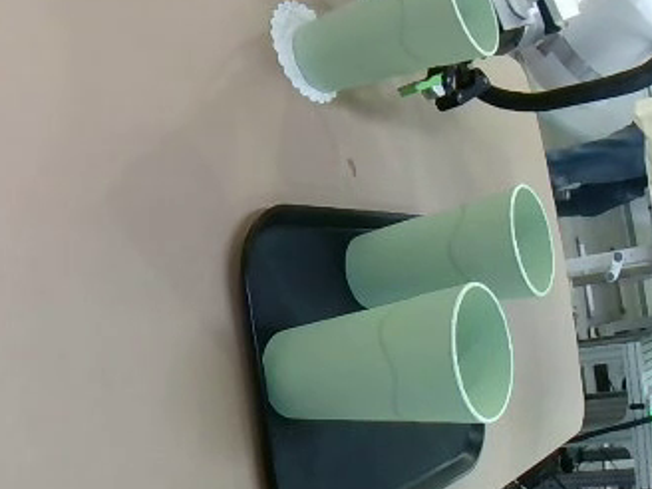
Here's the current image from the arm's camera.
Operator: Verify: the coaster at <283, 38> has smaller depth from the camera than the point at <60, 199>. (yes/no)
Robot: No
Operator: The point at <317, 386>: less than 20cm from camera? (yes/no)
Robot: No
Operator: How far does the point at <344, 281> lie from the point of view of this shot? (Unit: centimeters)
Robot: 60.3
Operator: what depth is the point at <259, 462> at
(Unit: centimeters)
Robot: 48.3
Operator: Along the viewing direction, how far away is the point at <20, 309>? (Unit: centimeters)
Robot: 36.3
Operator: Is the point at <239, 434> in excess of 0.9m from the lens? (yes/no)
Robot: No
